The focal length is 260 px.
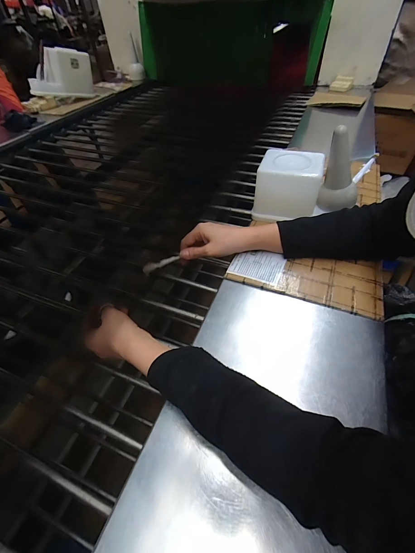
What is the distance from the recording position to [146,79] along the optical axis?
1.537m

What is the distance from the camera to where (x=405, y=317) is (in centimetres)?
45.5

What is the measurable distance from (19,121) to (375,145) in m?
1.637

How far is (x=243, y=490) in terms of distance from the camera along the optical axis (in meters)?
0.249

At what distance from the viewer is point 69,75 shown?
3.840ft

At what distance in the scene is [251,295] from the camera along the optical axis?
1.319ft

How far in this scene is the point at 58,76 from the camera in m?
1.148

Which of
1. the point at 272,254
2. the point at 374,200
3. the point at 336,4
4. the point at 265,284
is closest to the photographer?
the point at 265,284

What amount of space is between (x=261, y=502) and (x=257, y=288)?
256 mm

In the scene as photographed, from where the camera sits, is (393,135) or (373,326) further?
(393,135)

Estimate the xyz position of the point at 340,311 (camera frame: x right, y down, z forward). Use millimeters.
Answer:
(190, 50, 372)

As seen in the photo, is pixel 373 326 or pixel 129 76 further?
pixel 129 76

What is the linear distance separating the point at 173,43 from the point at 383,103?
105.8 centimetres

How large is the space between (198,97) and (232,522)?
1.761 meters

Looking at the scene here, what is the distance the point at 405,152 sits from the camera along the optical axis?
1.364 metres

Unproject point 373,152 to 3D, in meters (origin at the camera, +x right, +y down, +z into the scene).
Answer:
(0.882, -0.659, 1.377)

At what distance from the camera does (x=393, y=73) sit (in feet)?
6.195

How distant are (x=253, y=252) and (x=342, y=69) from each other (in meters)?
1.312

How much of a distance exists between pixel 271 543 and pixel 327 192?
19.20 inches

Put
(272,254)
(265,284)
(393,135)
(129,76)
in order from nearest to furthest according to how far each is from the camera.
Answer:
(265,284), (272,254), (393,135), (129,76)

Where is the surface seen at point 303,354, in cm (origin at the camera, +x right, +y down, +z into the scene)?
(12.3, 10.0, 33.3)

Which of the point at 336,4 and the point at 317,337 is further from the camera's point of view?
the point at 336,4

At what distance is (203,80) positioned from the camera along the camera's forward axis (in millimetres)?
1448
